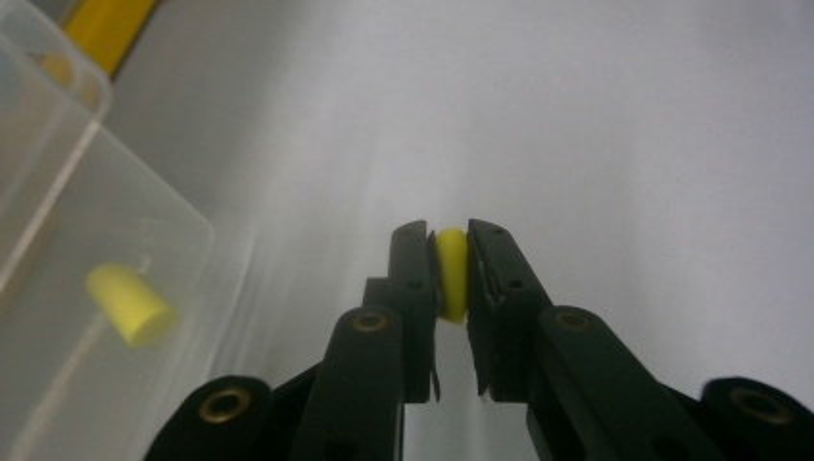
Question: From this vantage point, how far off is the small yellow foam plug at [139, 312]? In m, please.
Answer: roughly 0.10 m

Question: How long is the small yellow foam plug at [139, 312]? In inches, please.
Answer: roughly 1 in

